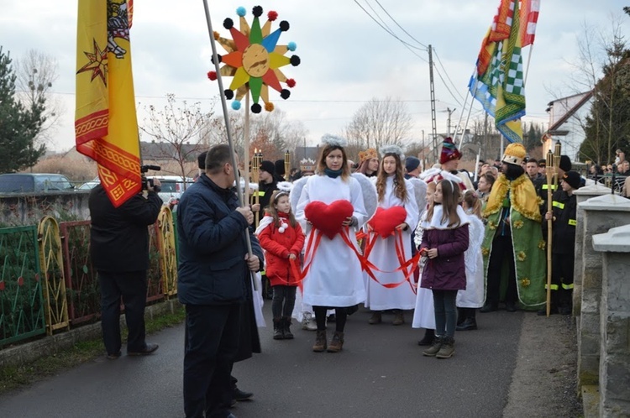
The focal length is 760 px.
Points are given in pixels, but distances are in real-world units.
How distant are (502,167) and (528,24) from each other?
4.01 metres

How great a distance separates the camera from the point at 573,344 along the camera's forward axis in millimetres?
7621

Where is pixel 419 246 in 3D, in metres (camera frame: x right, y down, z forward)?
(1.08, 0.39, 7.81)

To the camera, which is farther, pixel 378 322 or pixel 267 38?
pixel 378 322

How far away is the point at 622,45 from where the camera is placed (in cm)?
2356

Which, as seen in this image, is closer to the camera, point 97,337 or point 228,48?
point 228,48

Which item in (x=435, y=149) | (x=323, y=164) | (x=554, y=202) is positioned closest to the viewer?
(x=323, y=164)

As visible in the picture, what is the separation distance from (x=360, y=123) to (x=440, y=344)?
4994cm

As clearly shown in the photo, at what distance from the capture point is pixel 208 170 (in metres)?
5.16

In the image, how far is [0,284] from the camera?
6.63 meters

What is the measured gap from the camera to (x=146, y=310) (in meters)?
8.98

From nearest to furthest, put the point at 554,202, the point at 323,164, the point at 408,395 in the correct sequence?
1. the point at 408,395
2. the point at 323,164
3. the point at 554,202

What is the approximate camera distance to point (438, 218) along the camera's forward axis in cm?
732

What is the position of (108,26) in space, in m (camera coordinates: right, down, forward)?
(-1.58, -1.40, 5.78)

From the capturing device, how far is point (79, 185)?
3381cm

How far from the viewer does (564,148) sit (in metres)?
64.9

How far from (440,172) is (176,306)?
12.5 ft

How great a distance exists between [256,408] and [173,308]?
410 centimetres

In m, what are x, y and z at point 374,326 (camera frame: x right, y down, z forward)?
(0.71, 1.40, 9.01)

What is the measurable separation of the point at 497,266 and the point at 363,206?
294 cm

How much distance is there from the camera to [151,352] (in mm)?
7508

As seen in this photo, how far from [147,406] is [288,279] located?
2.81 metres

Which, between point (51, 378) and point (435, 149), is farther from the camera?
point (435, 149)
